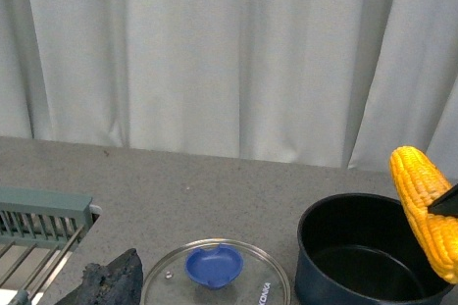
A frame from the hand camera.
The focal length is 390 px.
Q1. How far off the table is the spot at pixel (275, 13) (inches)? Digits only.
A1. 9.9

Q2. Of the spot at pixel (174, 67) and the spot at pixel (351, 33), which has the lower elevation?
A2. spot at pixel (174, 67)

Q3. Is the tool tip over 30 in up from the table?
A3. No

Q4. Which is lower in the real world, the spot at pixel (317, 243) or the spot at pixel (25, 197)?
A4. spot at pixel (25, 197)

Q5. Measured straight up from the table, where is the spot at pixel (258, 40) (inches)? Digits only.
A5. 8.3

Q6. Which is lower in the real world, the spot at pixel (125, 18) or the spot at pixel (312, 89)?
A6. spot at pixel (312, 89)

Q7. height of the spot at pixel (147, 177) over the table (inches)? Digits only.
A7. 0.0

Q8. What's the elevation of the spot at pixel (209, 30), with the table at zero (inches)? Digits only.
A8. 8.8

